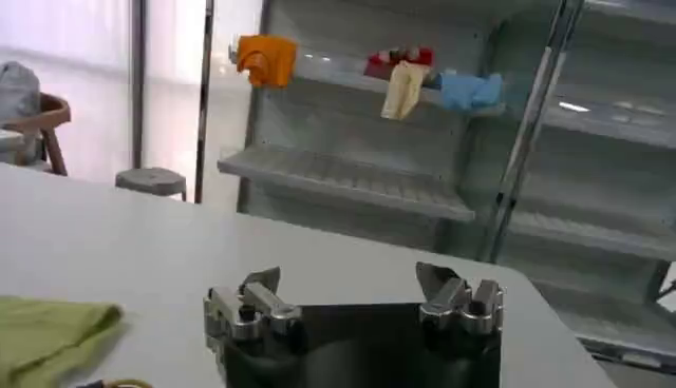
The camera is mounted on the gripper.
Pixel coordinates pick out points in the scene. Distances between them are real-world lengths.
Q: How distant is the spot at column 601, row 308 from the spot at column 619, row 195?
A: 0.48 meters
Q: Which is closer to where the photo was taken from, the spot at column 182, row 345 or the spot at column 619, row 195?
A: the spot at column 182, row 345
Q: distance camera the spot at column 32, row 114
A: 1.47 meters
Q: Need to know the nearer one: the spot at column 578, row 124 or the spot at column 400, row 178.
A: the spot at column 578, row 124
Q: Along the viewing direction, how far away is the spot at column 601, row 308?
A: 1.41 meters
